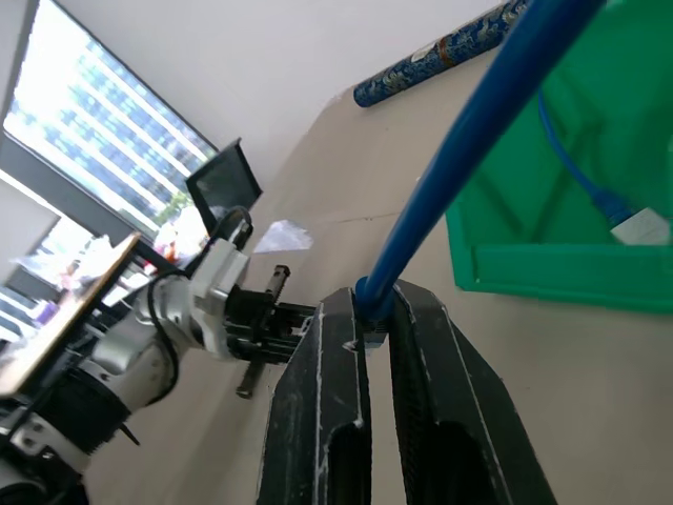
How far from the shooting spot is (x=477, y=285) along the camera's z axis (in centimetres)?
22.2

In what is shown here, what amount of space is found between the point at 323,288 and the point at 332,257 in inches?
1.74

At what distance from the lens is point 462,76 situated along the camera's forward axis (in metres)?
0.491

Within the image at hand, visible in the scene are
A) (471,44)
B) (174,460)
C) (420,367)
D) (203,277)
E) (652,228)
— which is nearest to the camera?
(420,367)

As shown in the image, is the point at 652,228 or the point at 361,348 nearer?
the point at 361,348

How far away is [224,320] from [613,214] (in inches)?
10.05

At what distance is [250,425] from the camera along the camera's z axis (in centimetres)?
34.0

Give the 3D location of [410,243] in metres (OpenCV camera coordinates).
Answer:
(0.013, -0.002, 0.069)

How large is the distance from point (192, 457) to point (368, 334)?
350 millimetres

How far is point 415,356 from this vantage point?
68 millimetres

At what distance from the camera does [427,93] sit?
53.4cm

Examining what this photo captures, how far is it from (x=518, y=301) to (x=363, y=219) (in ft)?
0.724

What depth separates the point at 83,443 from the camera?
289 millimetres

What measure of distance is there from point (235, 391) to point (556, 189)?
0.315 metres

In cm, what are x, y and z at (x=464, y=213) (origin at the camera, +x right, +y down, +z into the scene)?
(7.1, -2.1, 22.1)

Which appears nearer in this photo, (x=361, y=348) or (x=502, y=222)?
(x=361, y=348)

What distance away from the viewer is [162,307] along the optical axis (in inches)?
13.03

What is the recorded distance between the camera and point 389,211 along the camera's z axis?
407 mm

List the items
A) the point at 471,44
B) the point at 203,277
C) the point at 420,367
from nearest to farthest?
the point at 420,367, the point at 203,277, the point at 471,44

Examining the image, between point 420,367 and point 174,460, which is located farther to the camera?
point 174,460

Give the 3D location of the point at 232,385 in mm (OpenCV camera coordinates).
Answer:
(-94, 128, 400)

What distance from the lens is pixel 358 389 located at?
62mm

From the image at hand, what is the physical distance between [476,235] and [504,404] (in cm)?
17.3
